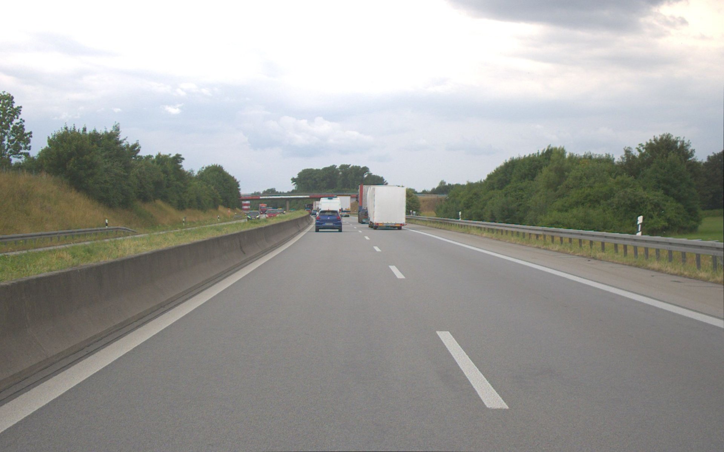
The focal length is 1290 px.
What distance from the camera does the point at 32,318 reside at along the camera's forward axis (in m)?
12.1

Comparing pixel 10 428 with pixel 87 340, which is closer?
pixel 10 428

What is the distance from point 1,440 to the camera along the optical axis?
848cm

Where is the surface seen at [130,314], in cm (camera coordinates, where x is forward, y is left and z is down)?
(1630, 289, 117)

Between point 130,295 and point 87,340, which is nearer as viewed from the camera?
point 87,340

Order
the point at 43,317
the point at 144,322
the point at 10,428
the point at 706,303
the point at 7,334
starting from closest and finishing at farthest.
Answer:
1. the point at 10,428
2. the point at 7,334
3. the point at 43,317
4. the point at 144,322
5. the point at 706,303

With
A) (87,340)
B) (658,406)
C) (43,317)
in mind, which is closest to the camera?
(658,406)

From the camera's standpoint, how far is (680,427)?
29.4 feet

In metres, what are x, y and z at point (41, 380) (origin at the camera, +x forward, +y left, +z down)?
(11.35, 2.79, 1.39)

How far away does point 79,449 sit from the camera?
8.12 meters

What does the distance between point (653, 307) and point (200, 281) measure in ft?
27.2

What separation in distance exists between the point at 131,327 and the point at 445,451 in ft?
28.4

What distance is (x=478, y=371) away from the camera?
1199cm

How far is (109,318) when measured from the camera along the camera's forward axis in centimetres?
1524

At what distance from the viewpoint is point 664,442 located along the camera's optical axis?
840 cm

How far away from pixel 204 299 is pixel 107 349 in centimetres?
727

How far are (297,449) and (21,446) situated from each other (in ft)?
5.90

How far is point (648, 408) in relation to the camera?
32.1 feet

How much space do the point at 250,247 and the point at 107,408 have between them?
26.3 meters

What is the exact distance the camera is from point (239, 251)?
106 ft

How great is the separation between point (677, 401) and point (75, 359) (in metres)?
6.02

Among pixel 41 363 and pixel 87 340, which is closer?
pixel 41 363

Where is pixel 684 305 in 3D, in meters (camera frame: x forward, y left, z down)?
(20.03, -5.04, 1.29)
